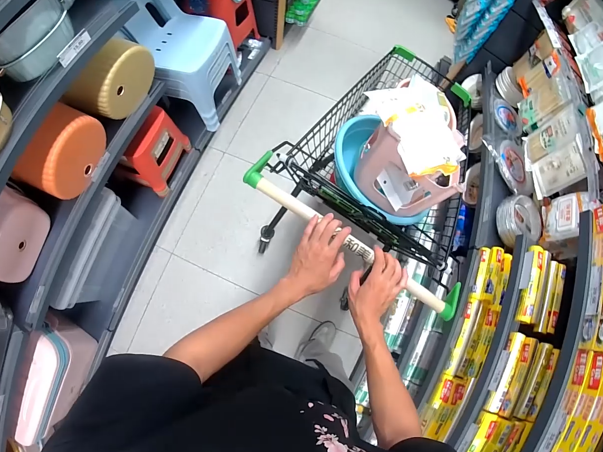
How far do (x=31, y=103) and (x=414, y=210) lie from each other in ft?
3.364

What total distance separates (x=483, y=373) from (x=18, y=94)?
54.07 inches

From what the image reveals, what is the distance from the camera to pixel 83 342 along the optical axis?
3.227ft

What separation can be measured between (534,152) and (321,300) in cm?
111.9

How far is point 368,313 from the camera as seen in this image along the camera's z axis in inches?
21.80

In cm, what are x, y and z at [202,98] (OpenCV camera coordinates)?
(-41.5, -55.6, 120.2)

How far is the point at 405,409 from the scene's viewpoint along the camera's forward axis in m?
0.418

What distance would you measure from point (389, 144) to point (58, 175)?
861 mm

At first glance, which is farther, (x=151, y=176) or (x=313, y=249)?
(x=151, y=176)

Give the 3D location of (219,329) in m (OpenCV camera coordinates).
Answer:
(-0.118, 0.152, 0.423)

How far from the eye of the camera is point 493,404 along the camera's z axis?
56.5cm

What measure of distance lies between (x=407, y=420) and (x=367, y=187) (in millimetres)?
611

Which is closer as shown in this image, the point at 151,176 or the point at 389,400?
the point at 389,400

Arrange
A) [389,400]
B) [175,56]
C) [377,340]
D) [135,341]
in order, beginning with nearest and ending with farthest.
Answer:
1. [389,400]
2. [377,340]
3. [175,56]
4. [135,341]

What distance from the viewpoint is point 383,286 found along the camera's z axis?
0.568 m

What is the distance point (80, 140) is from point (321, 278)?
729mm

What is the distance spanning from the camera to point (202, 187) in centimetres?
150.0

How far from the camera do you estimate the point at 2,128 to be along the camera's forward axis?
0.381m

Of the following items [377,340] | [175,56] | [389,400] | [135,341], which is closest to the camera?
[389,400]

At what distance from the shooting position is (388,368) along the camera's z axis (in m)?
0.486

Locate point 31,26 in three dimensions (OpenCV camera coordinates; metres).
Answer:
(-0.552, -0.442, 0.353)

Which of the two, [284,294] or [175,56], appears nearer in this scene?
[284,294]

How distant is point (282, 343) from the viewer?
1339 millimetres
